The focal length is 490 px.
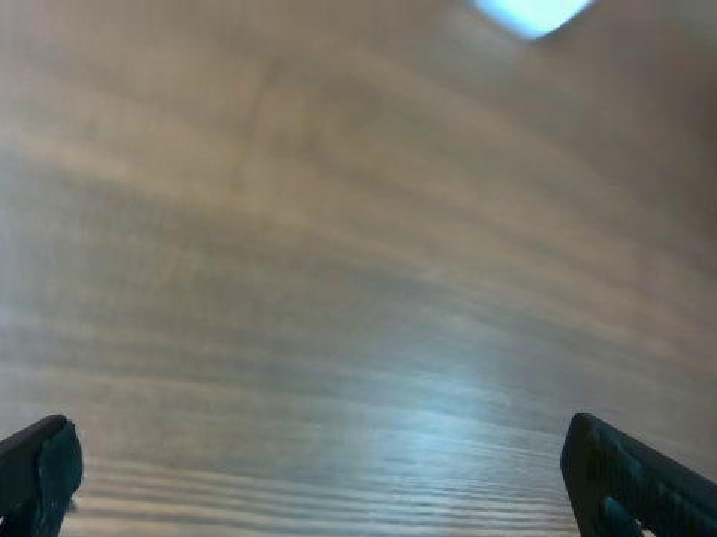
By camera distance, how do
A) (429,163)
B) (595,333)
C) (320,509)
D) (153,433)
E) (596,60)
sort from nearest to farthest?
(153,433) → (320,509) → (429,163) → (595,333) → (596,60)

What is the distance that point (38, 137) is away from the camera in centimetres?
20.7

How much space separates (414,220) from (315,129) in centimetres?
8.5

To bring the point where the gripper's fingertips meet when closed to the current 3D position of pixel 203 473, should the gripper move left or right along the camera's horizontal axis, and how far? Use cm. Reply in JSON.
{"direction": "left", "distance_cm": 6.4}

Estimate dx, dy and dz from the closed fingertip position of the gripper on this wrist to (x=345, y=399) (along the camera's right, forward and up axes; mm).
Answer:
(1, 172, -38)

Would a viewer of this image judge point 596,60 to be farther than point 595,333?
Yes

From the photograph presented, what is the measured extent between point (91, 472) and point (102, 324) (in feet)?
0.205

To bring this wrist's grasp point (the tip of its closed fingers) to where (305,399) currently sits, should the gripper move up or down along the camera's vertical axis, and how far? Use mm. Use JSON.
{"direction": "down", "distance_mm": 35}

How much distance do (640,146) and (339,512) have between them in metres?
0.440

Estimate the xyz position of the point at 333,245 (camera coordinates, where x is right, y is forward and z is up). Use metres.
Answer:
(-0.015, 0.280, 0.013)

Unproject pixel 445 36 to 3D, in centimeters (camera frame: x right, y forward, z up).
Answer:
(6.4, 36.5, 17.3)

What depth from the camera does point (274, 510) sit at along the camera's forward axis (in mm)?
234

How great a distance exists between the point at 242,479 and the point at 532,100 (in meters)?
0.359

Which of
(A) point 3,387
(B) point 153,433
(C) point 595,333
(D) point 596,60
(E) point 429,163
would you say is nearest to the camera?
(A) point 3,387

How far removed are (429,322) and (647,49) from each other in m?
0.436

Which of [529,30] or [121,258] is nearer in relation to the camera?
[121,258]

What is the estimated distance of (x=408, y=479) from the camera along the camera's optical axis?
279 mm

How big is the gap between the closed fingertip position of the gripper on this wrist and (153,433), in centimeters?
14.9

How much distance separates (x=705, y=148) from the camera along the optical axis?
56.4cm

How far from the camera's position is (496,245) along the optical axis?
13.88 inches

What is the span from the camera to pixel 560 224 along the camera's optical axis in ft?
1.303

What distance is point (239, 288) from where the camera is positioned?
0.805 feet

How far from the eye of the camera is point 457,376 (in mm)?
312

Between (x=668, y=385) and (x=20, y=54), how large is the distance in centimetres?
52.0

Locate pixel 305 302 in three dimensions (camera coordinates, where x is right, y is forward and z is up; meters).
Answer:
(-0.029, 0.264, -0.018)

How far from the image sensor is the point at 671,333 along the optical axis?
45.4cm

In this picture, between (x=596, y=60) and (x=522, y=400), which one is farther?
(x=596, y=60)
